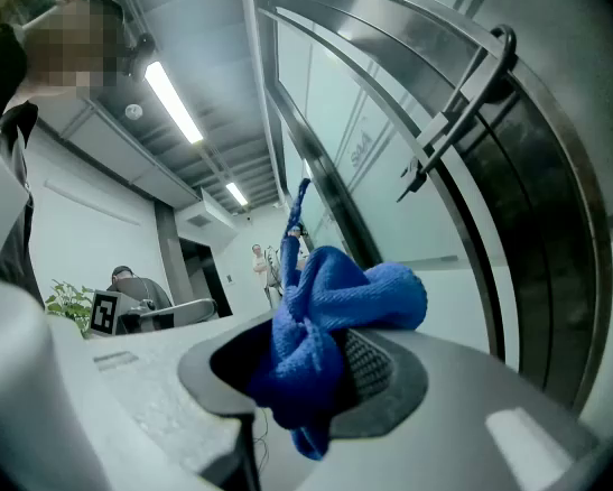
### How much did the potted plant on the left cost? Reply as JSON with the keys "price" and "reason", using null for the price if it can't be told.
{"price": null, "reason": "The photo doesn't show what the plant cost."}

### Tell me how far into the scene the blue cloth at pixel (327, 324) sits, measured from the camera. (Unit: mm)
81 millimeters

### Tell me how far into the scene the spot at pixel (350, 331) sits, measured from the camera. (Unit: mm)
76 millimeters

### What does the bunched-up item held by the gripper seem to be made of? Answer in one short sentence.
It seems to be made of soft, textured fabric.

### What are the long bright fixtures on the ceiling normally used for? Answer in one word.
Lighting

